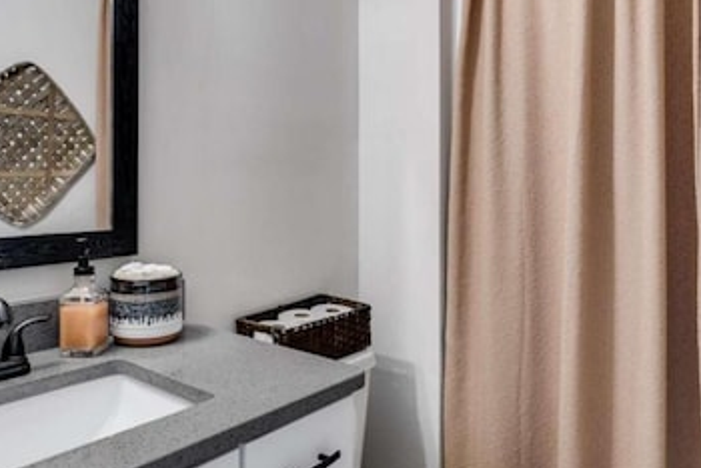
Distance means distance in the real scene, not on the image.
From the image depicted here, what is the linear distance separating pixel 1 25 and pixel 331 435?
94 centimetres

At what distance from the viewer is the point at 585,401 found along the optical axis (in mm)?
1608

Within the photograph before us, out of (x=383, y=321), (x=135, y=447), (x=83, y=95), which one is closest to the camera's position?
(x=135, y=447)

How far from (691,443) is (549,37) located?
1.05 metres

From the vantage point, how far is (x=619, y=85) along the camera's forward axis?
153 centimetres

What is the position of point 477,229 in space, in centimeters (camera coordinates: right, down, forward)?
(35, -2, 176)

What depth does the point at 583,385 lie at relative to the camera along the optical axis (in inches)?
63.1

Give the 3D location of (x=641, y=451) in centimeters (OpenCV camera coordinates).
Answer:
(65, 48, 151)

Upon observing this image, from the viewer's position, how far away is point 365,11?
1.88 metres

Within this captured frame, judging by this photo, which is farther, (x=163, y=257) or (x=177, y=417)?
(x=163, y=257)

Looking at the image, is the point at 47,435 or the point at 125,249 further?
the point at 125,249

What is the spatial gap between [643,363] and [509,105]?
718mm

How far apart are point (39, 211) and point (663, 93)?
55.8 inches

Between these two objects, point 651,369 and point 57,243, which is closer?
point 57,243

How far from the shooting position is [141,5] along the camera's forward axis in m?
1.23

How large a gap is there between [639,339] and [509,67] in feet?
2.50

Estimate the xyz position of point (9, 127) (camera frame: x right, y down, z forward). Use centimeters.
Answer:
(-65, -20, 104)

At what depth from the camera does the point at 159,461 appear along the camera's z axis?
2.33 feet

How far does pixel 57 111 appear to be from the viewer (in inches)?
43.3

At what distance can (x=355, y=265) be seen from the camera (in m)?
1.96

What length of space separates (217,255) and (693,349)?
3.81 feet

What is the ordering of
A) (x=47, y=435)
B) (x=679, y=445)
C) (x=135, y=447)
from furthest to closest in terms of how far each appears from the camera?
(x=679, y=445), (x=47, y=435), (x=135, y=447)

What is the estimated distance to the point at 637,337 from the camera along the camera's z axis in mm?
1522
